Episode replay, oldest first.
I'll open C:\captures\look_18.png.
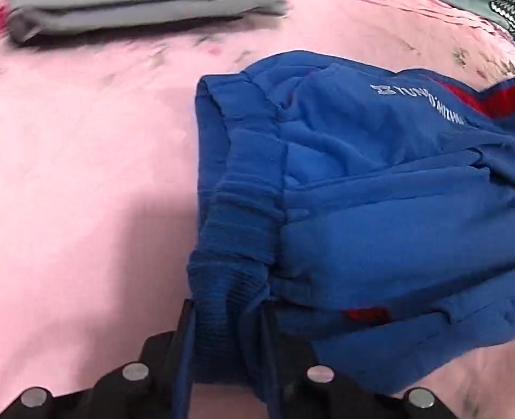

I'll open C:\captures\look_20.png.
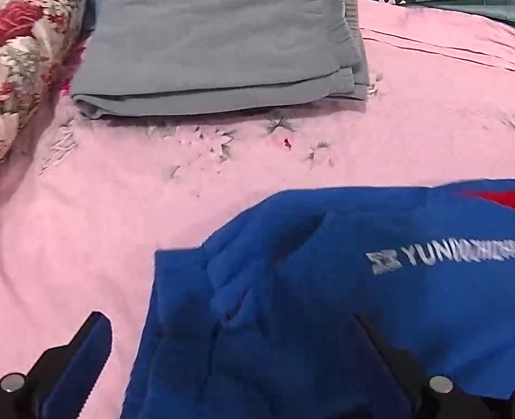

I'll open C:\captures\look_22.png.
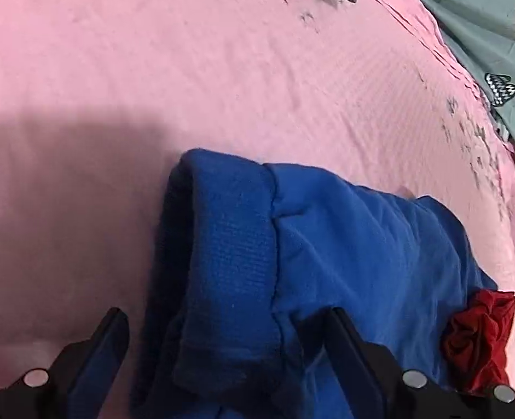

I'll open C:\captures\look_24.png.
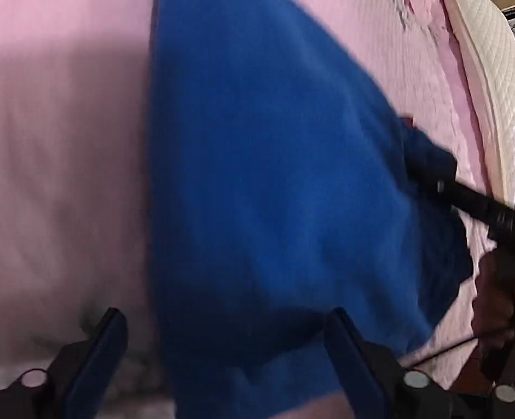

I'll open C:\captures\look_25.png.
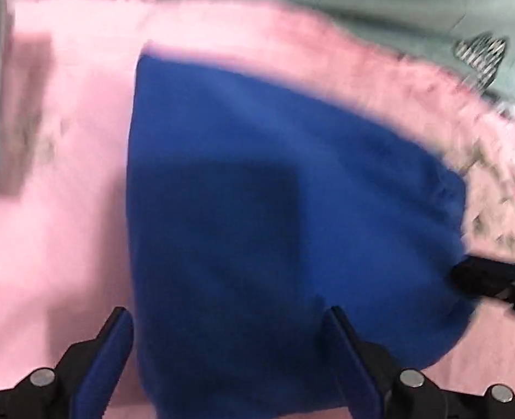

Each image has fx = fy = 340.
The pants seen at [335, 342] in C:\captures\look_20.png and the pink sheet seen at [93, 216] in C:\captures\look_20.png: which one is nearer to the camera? pants
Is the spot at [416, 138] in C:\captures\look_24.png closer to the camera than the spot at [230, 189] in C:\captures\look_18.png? No
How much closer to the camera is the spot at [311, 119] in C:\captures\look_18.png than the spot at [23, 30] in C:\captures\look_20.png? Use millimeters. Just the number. 72
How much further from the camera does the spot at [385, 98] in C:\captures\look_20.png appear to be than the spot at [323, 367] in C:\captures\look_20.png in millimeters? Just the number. 139
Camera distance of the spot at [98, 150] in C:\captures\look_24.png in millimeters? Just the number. 118
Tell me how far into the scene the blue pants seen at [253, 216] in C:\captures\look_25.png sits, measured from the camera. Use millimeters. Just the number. 154
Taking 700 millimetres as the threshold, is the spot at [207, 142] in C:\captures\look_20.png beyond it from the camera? No
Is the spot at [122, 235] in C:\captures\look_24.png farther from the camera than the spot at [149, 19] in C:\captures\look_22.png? No
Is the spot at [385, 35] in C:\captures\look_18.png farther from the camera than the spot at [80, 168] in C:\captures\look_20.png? Yes
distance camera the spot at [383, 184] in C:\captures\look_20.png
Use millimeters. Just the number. 251
